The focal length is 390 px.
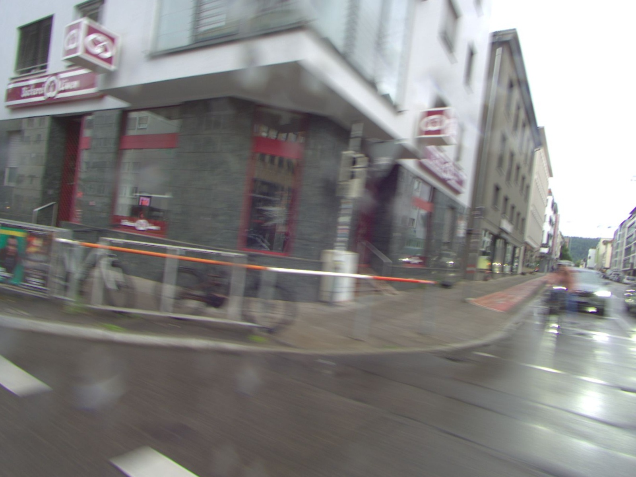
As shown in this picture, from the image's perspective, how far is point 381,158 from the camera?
789 cm

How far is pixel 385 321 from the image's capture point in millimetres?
7233

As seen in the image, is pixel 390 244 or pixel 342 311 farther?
pixel 390 244

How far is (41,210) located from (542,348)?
13571 millimetres

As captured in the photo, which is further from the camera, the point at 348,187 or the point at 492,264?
the point at 492,264

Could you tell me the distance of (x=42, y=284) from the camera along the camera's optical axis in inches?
220

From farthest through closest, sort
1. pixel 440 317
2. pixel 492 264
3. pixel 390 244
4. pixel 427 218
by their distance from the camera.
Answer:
pixel 492 264 → pixel 427 218 → pixel 390 244 → pixel 440 317

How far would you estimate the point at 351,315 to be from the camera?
24.2ft

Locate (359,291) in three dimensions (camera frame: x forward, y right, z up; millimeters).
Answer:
(9752, 1059, -1291)

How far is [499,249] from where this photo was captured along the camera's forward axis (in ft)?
89.3

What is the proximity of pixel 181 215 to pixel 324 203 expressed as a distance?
3033 mm

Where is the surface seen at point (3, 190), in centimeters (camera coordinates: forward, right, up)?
(1333, -1030, 149)

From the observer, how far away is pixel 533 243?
45014 mm

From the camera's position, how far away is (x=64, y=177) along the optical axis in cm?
1235

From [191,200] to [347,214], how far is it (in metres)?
3.25

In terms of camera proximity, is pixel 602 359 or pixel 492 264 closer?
pixel 602 359

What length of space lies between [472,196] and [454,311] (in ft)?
44.2

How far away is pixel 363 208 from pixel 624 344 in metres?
7.35

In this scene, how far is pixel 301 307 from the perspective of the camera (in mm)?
7250

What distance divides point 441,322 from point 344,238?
262 centimetres

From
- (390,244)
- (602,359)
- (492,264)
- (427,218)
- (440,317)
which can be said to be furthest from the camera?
(492,264)

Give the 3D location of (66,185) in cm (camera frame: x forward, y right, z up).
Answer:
(1245, -775, 157)

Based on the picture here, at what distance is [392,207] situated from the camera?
11.6m
